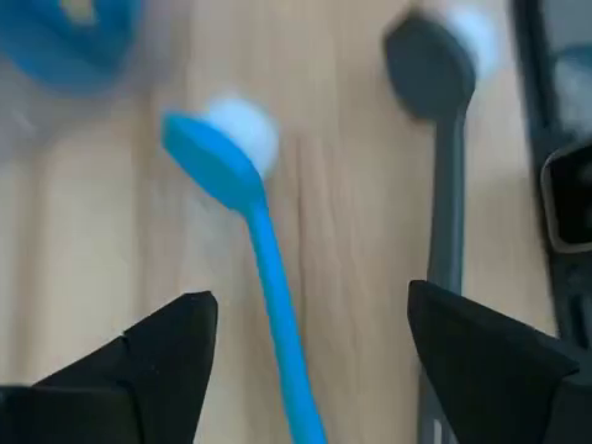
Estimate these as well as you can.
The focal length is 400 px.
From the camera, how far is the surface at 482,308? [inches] 3.4 in
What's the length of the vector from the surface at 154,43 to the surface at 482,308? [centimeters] 18.8 cm
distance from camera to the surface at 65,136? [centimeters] 18.2 cm
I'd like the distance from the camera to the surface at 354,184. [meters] 0.193 m
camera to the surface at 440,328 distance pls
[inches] 3.5 in
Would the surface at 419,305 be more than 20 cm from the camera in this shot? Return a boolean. false
